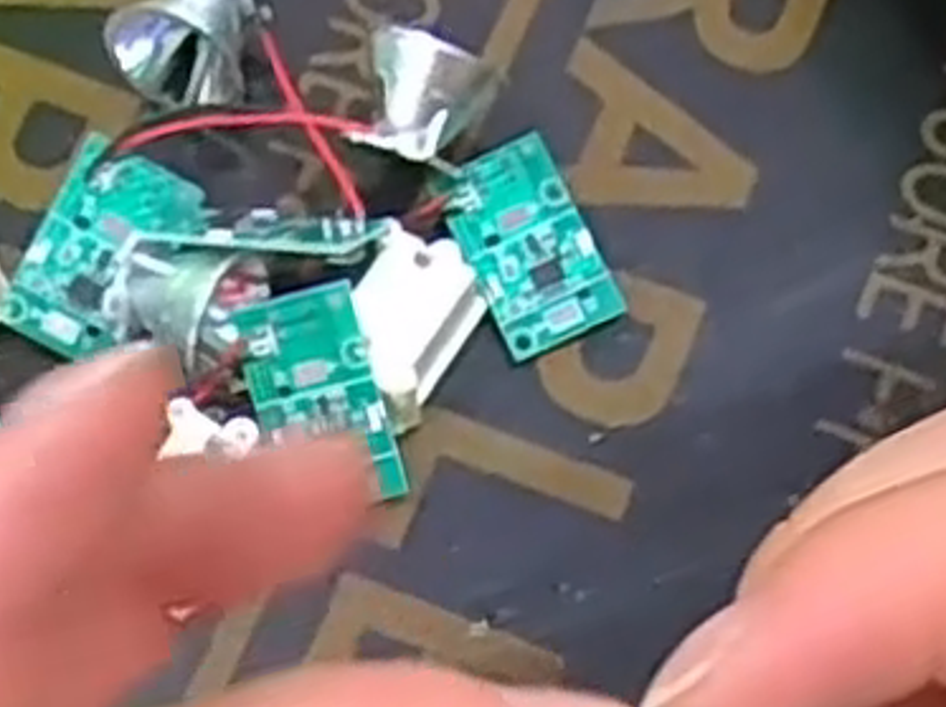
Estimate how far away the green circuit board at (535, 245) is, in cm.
25.1
